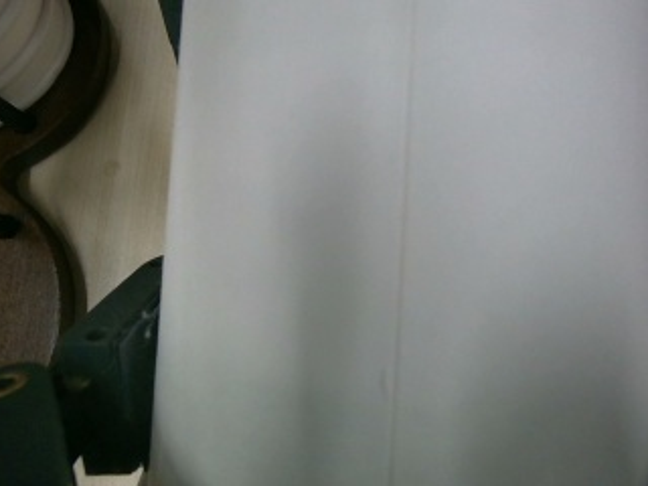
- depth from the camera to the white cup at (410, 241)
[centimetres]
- 4.8cm
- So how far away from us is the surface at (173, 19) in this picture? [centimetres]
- 7.8cm
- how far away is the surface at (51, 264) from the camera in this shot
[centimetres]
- 14.9cm
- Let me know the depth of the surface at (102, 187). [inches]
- 6.5in
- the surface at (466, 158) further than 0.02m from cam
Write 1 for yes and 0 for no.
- 1
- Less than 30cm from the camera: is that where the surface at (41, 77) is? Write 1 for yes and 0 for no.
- 1
